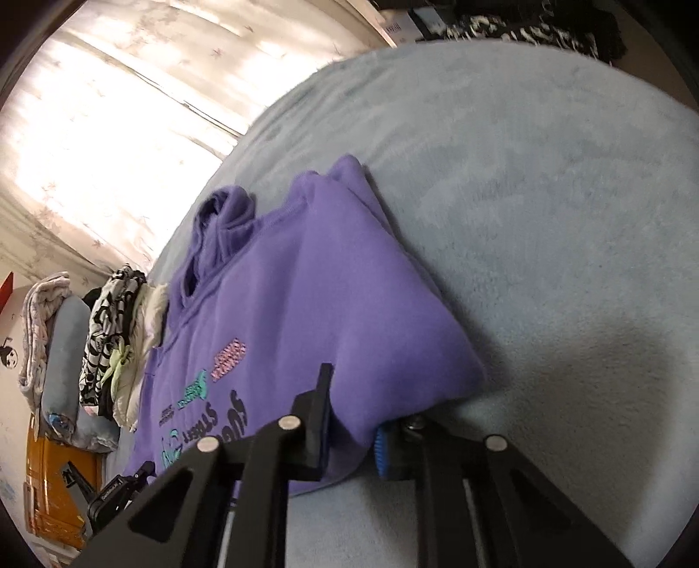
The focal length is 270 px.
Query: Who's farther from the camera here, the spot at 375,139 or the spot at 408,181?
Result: The spot at 375,139.
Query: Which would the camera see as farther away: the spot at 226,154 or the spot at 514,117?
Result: The spot at 226,154.
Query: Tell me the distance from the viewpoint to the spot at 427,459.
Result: 6.1 cm.
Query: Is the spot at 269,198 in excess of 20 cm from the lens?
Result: Yes.
